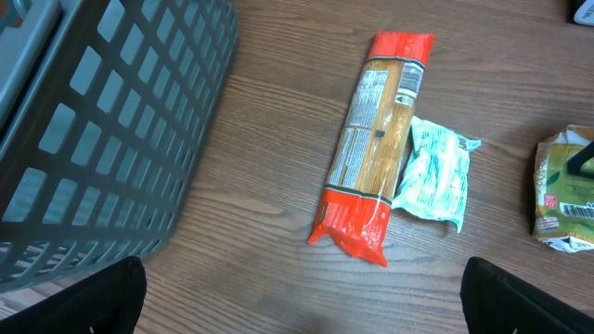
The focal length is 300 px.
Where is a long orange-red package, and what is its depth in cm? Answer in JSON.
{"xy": [357, 196], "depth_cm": 33.3}
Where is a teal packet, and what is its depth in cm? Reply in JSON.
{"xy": [433, 186], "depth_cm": 33.7}
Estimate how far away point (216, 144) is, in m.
0.40
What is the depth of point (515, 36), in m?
0.42
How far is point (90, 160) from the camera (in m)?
0.18
